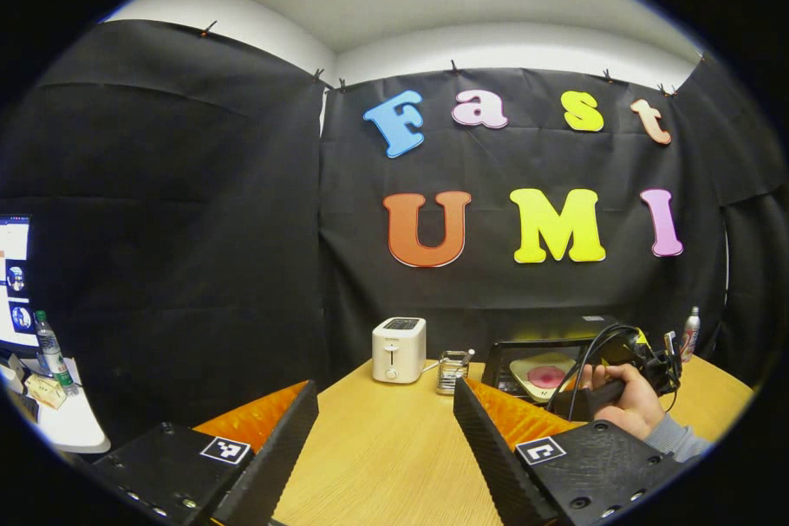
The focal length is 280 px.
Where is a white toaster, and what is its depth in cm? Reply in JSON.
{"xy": [401, 331], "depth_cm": 62.8}
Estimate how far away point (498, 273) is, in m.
0.880
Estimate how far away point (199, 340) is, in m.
0.595
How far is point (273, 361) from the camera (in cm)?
78.5
